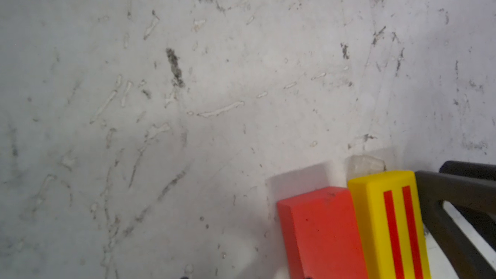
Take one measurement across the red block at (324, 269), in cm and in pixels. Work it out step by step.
True size: about 3.2 cm
Opposite edges: (290, 276), (364, 261)
Size in pixels = sqrt((364 - 290)^2 + (276 - 261)^2) = 76 px
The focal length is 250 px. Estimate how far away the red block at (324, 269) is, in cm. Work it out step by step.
Distance from the camera = focal length * true size / size in pixels = 250 * 3.2 / 76 = 10.5 cm
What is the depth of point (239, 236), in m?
0.106
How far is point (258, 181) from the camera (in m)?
0.110
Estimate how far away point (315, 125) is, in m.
0.120
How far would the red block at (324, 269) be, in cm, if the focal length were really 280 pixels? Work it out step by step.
Distance from the camera = focal length * true size / size in pixels = 280 * 3.2 / 76 = 11.8 cm
